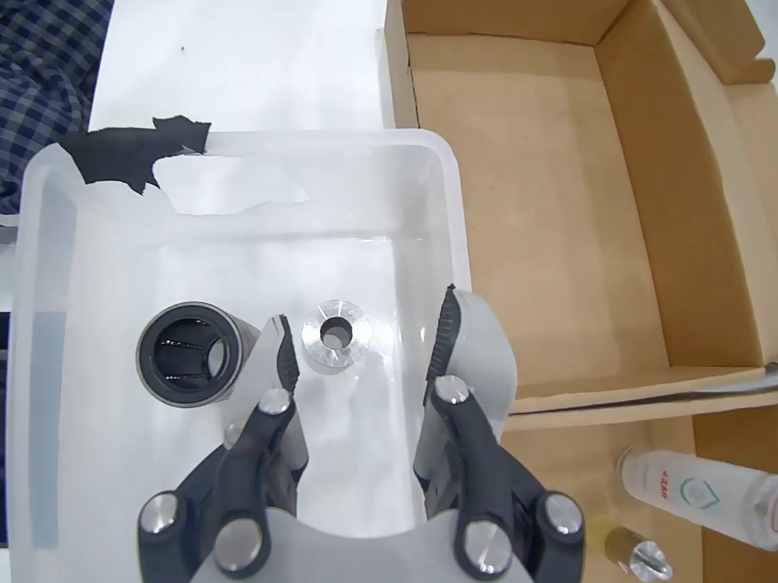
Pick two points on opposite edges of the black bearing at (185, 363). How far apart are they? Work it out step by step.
Real size ≈ 5.1 cm
Endpoints: (165, 404), (214, 306)
Size in pixels = √((214 − 165)² + (404 − 306)²) = 110 px
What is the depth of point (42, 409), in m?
0.134
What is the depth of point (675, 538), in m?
0.235
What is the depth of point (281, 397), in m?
0.089
